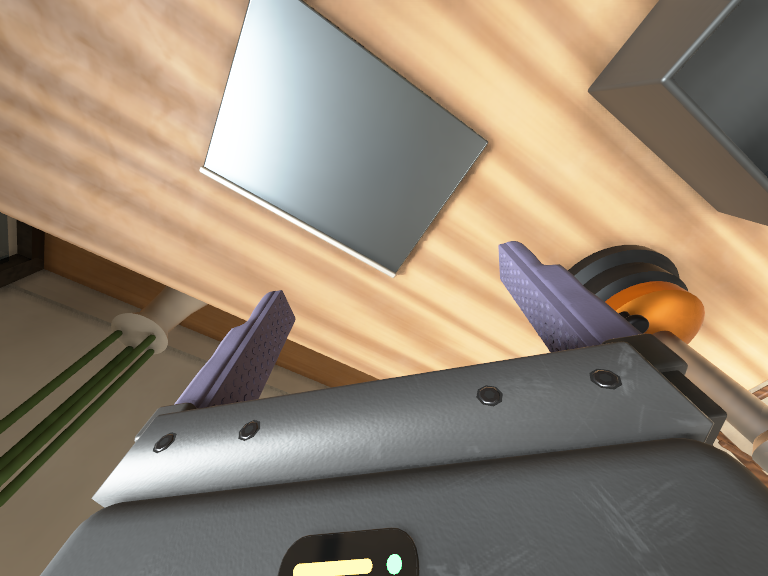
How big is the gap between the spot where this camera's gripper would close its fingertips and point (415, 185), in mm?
195

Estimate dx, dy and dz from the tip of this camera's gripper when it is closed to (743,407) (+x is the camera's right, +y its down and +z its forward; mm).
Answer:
(281, 96, 79)

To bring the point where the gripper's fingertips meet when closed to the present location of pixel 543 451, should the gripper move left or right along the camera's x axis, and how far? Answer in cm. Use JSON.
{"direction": "right", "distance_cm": 2.3}

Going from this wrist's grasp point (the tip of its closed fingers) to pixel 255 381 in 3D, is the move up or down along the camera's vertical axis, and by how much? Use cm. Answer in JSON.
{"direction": "down", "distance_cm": 3.9}

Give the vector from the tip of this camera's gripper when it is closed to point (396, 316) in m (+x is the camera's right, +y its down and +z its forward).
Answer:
(0.015, 0.042, 0.259)

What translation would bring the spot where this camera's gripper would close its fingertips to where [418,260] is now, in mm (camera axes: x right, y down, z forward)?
(41, -33, 216)

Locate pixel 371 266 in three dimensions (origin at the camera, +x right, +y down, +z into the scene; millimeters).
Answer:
(-15, -26, 356)

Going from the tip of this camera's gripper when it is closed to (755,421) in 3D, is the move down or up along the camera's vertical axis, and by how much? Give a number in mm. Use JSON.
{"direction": "down", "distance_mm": 103}

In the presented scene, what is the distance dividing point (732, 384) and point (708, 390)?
0.052 ft

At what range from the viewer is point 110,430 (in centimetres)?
99.9

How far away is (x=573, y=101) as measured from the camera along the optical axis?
0.925 feet

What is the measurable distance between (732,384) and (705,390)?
18 mm

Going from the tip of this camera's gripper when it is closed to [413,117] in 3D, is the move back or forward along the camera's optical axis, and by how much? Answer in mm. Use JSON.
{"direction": "forward", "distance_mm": 128}

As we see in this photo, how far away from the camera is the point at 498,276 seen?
37.8 centimetres

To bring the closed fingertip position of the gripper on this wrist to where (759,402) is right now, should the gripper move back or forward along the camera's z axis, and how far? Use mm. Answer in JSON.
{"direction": "forward", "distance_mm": 78}

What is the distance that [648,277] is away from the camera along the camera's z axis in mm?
322

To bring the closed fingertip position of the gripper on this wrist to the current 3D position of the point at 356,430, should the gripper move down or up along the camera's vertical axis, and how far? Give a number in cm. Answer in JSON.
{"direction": "down", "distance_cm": 2.9}

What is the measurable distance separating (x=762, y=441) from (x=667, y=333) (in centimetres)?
11.4

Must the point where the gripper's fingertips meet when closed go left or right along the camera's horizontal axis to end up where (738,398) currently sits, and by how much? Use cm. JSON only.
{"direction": "right", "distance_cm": 28.3}

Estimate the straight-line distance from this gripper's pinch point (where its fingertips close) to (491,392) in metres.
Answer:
0.100
